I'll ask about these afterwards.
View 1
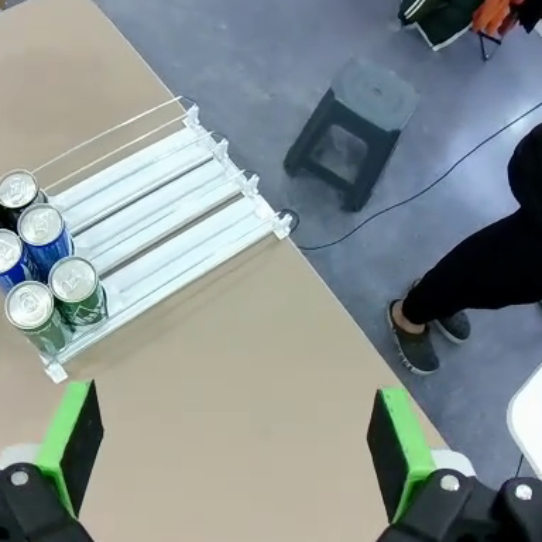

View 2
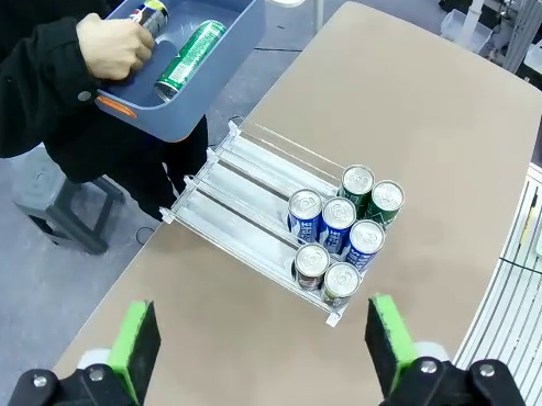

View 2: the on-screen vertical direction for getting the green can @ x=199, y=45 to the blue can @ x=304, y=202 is down
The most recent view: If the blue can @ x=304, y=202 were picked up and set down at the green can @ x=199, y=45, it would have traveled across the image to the left.
